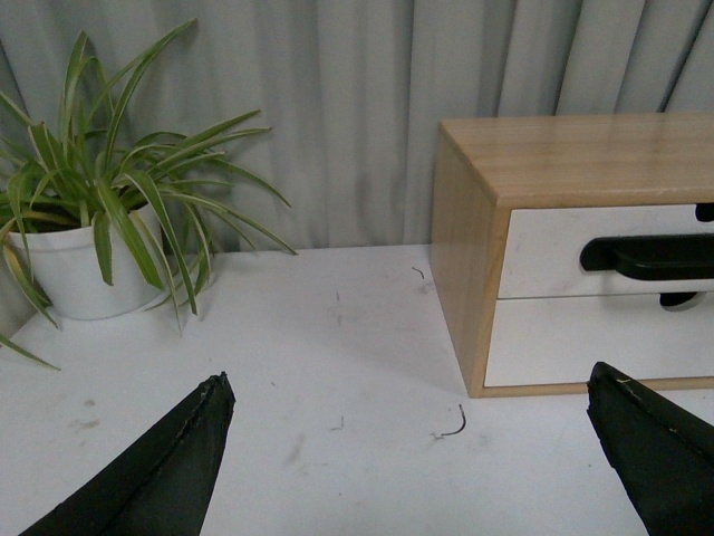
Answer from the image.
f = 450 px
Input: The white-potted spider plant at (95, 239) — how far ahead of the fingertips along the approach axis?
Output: Roughly 29 centimetres ahead of the tips.
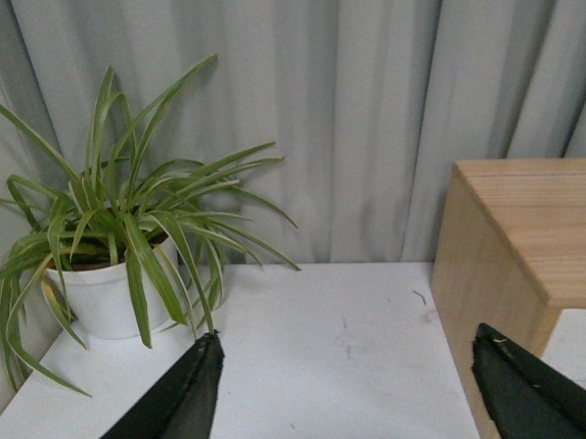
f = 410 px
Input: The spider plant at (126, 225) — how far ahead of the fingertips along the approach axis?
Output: Roughly 33 centimetres ahead of the tips.
